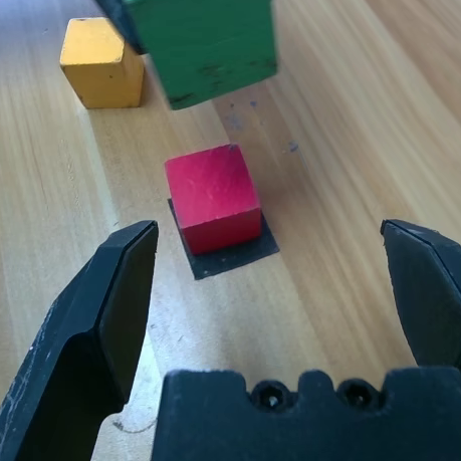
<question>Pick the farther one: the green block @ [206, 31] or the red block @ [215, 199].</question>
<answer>The red block is further.</answer>
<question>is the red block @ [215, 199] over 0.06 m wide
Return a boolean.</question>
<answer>False</answer>
